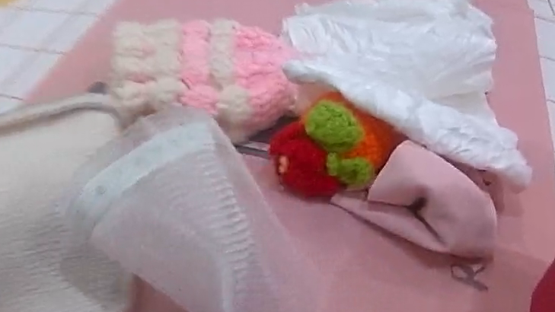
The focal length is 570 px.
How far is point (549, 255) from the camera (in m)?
0.227
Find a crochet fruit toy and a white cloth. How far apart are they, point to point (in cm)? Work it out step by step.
Crochet fruit toy: pixel (338, 146), depth ≈ 22.6 cm
White cloth: pixel (414, 60), depth ≈ 26.0 cm
Gap across the image ≈ 6.4 cm
Depth gap = 26.0 − 22.6 = 3.4 cm
Distance = √(gap across the image² + depth gap²) = √(6.4² + 3.4²) = 7.2 cm
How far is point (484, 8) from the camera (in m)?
0.370
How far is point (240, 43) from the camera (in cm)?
28.2
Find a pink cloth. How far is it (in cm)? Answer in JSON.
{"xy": [418, 198], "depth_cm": 21.6}
